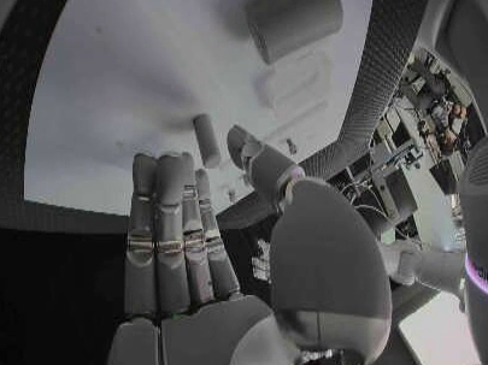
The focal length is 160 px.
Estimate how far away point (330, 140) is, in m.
0.324
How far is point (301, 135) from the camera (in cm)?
25.3
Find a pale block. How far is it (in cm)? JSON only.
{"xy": [297, 78], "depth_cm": 14.8}
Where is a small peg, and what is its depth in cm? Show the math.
Pixel: (206, 137)
Opposite edges: (200, 114), (214, 168)
Size in pixels = √((214 − 200)² + (168 − 114)²) = 56 px
Real size ≈ 4.2 cm
Depth = focal length × real size / size in pixels = 160 × 4.2 / 56 = 12.0 cm
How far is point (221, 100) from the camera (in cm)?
13.7
